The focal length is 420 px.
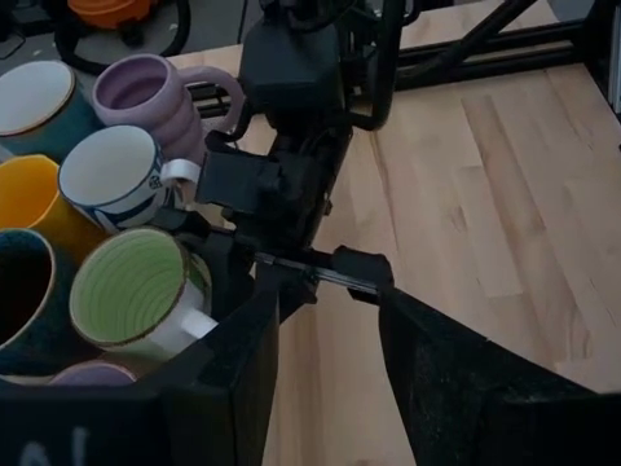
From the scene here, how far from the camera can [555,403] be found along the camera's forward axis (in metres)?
0.047

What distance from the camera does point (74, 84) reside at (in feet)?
1.206

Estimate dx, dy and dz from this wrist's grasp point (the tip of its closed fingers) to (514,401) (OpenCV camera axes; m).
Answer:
(0.020, 0.002, -0.055)

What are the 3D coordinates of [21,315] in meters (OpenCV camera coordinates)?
(-0.236, 0.067, 0.331)

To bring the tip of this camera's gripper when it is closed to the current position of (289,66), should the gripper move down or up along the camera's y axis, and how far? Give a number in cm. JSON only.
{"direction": "up", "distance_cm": 11.8}

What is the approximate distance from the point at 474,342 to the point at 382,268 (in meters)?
0.189

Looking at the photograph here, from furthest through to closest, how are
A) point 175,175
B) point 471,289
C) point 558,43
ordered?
point 558,43 > point 471,289 > point 175,175

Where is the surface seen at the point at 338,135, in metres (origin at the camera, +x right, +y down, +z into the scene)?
(0.020, -0.072, 0.312)

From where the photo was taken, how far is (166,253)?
28.2 centimetres

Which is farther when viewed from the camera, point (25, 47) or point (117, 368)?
point (25, 47)

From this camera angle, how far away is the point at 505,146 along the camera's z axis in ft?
1.977

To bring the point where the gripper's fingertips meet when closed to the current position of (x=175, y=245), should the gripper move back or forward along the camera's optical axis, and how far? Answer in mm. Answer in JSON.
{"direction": "forward", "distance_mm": 171}

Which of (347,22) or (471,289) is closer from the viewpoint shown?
(347,22)

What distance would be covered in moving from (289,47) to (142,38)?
8.300 ft

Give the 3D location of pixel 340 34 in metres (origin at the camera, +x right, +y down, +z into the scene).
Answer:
(0.018, -0.122, 0.257)

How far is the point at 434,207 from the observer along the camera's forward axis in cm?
56.8

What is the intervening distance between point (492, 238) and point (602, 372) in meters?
0.183

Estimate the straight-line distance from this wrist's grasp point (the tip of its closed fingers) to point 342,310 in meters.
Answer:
0.411

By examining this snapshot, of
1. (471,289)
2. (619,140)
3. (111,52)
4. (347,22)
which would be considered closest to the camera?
(347,22)

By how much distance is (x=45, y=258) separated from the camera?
31.7cm

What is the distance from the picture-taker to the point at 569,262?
51.0cm

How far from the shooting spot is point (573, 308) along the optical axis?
482 millimetres

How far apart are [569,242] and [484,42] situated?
1.022 feet

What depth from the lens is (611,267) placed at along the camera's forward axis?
1.641 feet

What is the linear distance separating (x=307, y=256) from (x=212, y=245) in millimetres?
69

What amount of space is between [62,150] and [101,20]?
2.415m

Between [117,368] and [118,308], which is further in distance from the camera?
[118,308]
